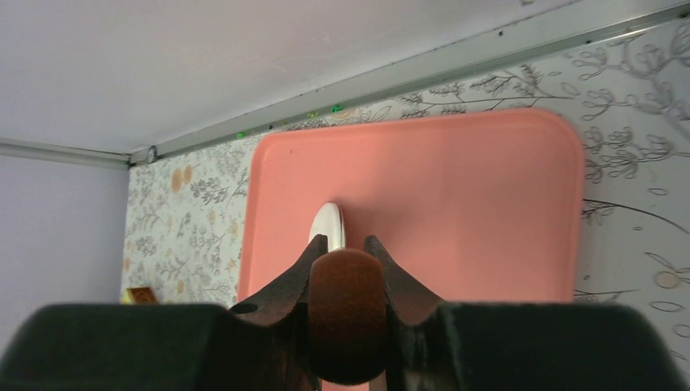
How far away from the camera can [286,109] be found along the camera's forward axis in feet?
1.220

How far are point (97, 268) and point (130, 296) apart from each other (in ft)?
0.879

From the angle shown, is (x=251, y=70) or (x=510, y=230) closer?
(x=510, y=230)

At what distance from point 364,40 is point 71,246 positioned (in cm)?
77.7

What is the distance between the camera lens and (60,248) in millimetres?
705

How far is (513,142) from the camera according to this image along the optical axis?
20.8 centimetres

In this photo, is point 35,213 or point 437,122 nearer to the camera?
point 437,122

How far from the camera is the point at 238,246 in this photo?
414mm

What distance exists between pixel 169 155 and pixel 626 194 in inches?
24.21

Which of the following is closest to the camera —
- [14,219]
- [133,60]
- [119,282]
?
[133,60]

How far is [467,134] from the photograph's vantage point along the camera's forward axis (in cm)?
22.9

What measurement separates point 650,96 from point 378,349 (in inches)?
7.26

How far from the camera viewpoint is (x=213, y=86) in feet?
1.125

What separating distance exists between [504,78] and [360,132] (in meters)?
0.114

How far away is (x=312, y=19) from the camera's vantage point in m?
0.221

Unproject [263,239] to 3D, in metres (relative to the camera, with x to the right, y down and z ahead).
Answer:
(-0.090, 0.042, 0.371)

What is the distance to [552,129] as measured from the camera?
19.5 centimetres

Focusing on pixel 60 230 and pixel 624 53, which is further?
pixel 60 230

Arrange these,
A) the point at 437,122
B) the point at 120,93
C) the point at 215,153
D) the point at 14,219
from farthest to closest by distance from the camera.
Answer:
the point at 14,219, the point at 215,153, the point at 120,93, the point at 437,122

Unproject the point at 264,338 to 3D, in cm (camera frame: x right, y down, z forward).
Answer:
(-1.3, 2.2, 5.6)

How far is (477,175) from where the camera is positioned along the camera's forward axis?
0.222 m

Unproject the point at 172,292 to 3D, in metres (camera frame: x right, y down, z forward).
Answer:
(-0.266, 0.139, 0.528)

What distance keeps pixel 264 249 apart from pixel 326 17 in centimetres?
23.5
